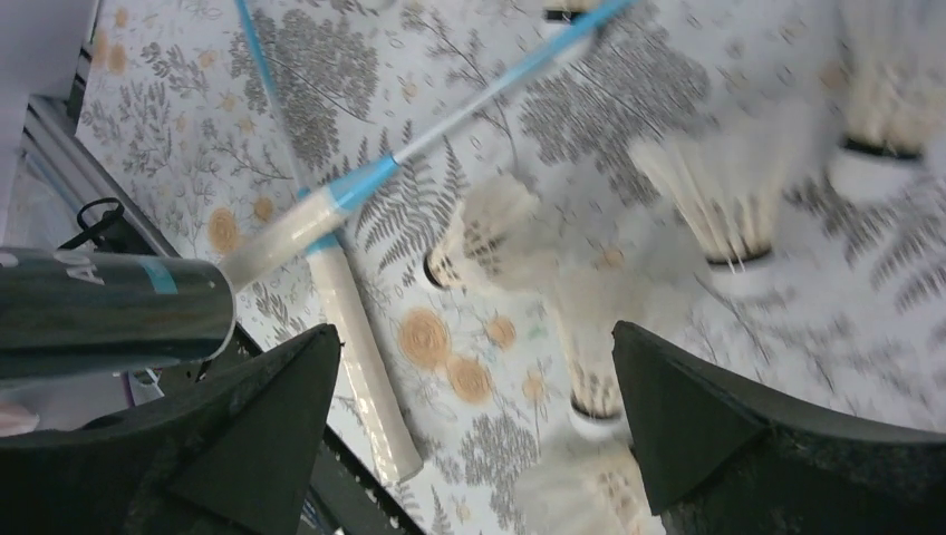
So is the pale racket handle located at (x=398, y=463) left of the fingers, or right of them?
left
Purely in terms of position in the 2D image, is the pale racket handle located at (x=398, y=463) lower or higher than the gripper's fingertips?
In the 2D image, the pale racket handle located at (x=398, y=463) appears lower than the gripper's fingertips.
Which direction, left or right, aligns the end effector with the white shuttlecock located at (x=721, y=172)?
I'm going with right.
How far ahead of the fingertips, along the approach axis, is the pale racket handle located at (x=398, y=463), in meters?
Looks like 0.021 metres.
